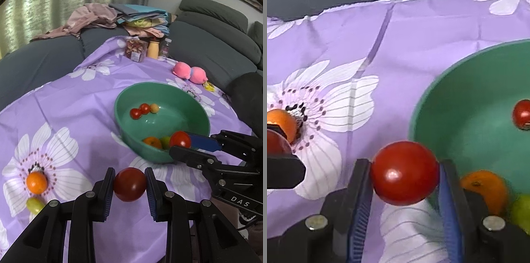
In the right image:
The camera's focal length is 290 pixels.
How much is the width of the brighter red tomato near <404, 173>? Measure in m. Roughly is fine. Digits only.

0.03

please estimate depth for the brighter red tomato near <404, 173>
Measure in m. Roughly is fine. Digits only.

0.11

